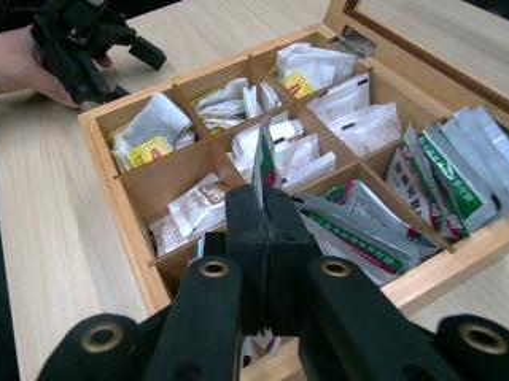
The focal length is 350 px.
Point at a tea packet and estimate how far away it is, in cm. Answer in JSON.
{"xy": [198, 208], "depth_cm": 22.9}
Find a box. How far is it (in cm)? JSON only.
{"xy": [428, 89], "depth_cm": 24.3}
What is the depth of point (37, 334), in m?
0.24
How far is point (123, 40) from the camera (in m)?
0.39
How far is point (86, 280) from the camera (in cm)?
26.4
